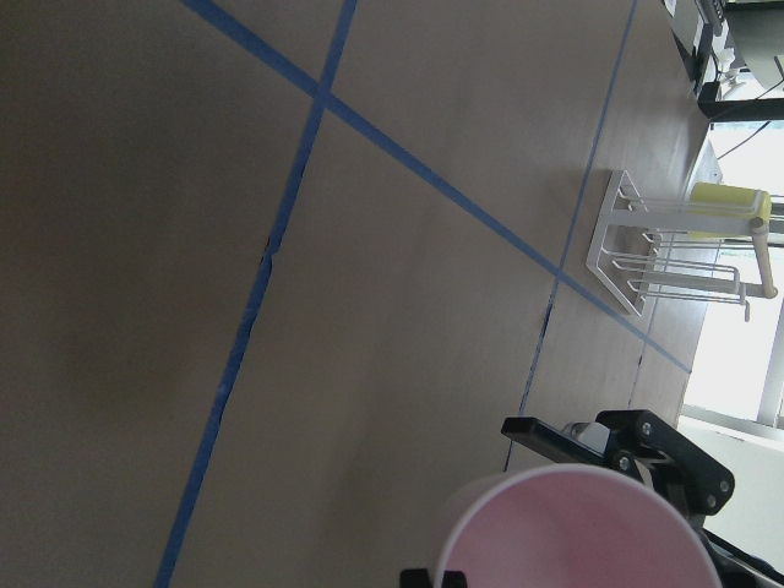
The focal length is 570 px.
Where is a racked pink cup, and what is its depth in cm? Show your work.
Pixel: (567, 526)
Edges: (439, 526), (687, 526)
Size in pixels = 687 - 439 = 248 px
Actual size ≈ 9.2 cm
Distance = focal length · actual size / size in pixels = 570 · 9.2 / 248 = 21.1 cm
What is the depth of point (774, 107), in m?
1.050
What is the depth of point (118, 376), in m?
0.278
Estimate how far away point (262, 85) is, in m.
0.311
